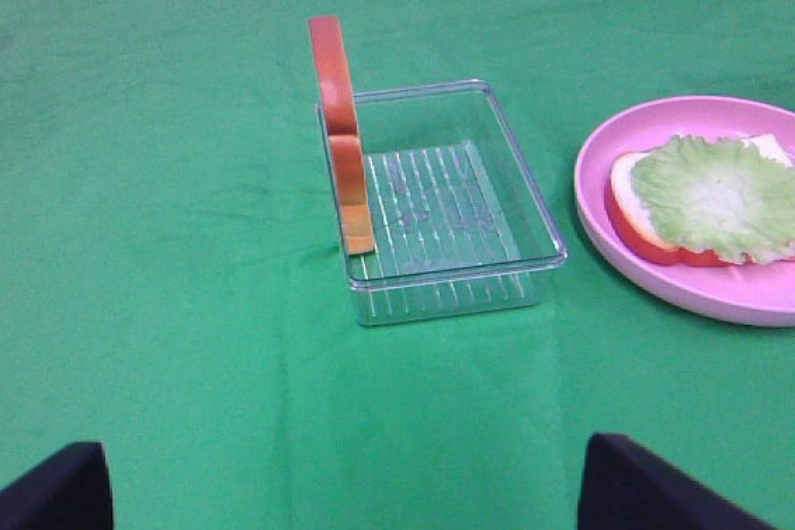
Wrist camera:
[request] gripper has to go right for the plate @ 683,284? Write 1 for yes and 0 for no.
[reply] 1
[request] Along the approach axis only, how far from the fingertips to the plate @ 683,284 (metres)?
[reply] Approx. 0.291 m.
